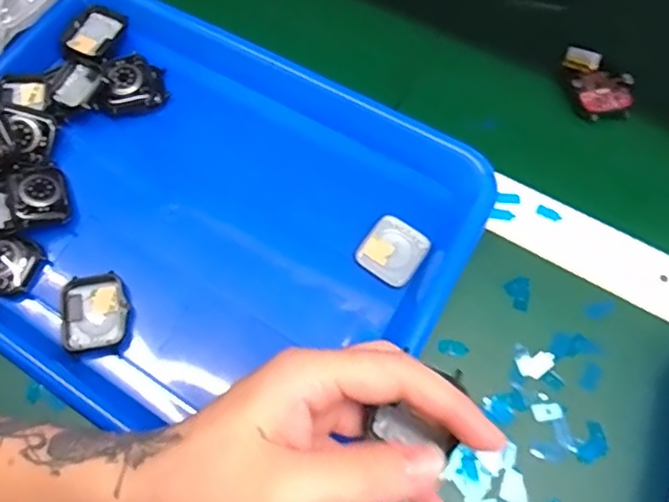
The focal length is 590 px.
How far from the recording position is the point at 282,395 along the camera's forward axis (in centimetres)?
23.5

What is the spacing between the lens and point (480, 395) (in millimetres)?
354

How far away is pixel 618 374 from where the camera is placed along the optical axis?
364 millimetres

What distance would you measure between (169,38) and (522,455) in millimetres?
334

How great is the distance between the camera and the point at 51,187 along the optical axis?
34.9 cm

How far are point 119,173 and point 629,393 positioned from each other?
0.331 metres

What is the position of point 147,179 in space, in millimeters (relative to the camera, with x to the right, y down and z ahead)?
(-132, -51, 396)

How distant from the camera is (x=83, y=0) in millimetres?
394

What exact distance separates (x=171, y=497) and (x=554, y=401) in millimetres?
223

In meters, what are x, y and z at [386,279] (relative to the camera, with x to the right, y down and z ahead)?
(0.028, 0.015, 0.365)

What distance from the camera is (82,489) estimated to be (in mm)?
229

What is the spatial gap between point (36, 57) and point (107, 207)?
0.122 metres

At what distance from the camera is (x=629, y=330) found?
1.224 ft

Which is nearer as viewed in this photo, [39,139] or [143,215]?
[39,139]

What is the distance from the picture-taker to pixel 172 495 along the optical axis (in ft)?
0.730

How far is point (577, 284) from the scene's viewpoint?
384mm

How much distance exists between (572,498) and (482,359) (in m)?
0.076

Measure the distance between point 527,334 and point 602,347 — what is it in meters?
0.039

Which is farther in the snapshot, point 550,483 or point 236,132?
point 236,132

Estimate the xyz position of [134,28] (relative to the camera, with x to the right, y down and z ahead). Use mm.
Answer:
(-144, -161, 395)
